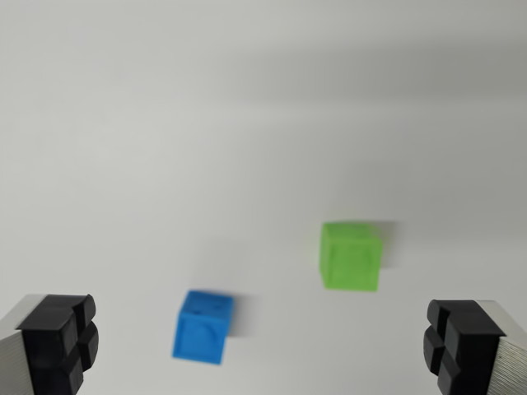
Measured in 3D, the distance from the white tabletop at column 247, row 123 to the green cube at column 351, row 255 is 0.174 m.
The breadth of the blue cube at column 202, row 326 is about 0.055 m.
